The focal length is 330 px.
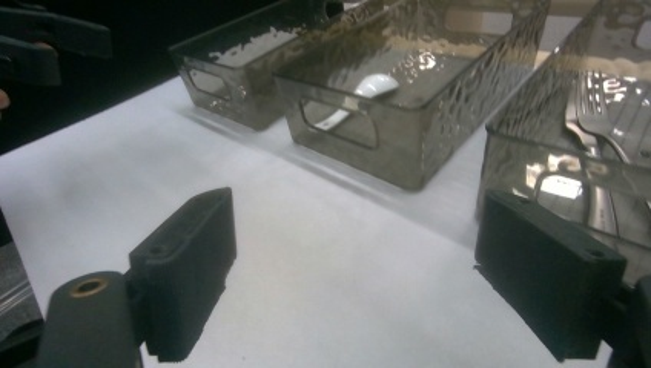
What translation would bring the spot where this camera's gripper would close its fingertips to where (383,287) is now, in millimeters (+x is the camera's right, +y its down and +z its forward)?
(28, 59, 98)

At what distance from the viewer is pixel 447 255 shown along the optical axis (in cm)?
22.0

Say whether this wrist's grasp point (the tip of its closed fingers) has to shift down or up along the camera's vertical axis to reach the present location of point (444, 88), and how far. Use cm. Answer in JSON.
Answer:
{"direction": "up", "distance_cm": 7.3}

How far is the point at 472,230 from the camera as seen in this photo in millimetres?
231

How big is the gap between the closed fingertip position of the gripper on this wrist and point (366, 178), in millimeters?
180

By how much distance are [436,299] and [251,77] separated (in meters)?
0.268

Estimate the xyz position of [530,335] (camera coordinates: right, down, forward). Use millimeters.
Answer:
(109, 80, 176)

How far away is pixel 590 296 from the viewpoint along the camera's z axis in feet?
0.206

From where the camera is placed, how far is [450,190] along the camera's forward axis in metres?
0.263

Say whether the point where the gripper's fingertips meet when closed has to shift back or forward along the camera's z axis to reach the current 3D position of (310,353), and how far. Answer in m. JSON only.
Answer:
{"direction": "forward", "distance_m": 0.075}

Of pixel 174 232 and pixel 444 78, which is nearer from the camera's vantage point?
pixel 174 232

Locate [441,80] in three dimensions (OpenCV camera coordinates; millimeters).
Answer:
(138, -123, 395)

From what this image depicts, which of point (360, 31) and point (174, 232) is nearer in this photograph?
point (174, 232)

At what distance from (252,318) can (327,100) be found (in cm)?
16.9

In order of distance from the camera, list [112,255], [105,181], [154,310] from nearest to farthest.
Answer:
[154,310] < [112,255] < [105,181]

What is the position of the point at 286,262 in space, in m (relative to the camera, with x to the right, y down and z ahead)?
(-0.027, 0.056, 0.237)

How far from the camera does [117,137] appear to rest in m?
0.426

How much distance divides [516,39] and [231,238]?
33.1 cm

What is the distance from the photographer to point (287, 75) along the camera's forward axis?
1.038ft

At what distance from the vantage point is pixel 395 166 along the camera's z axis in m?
0.259

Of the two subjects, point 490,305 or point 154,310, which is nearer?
point 154,310

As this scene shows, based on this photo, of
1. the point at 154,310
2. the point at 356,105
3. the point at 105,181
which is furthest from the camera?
the point at 105,181

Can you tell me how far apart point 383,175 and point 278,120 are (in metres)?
0.166

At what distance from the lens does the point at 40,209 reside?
13.21 inches

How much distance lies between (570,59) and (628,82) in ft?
0.312

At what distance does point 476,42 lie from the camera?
418 millimetres

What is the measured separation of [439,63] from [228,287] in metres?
0.369
